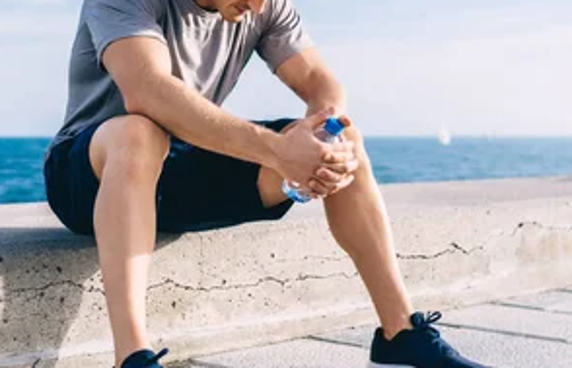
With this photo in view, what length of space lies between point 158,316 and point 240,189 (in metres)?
0.53

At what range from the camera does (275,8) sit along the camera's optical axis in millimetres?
2952

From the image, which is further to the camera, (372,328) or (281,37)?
(372,328)

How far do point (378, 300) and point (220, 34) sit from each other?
0.90 meters

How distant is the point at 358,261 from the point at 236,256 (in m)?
0.56

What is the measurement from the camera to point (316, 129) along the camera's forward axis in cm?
253

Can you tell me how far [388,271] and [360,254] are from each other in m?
0.09

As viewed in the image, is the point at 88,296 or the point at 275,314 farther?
the point at 275,314

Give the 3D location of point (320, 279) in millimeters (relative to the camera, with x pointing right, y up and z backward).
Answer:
(120, -337, -3477)

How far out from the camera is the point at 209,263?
3120mm

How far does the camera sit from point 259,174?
8.94 feet

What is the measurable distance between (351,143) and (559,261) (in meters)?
2.28

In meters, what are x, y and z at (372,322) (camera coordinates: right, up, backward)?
(0.32, -0.51, -3.64)

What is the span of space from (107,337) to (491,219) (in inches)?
75.0

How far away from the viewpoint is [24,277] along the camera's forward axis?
8.80ft

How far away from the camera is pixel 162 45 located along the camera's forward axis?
2490 mm

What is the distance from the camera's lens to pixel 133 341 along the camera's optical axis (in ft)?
7.50

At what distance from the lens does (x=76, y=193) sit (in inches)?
102

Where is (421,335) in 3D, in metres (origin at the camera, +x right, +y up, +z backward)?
(0.37, -0.41, -2.68)

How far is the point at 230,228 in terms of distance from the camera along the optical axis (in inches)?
126
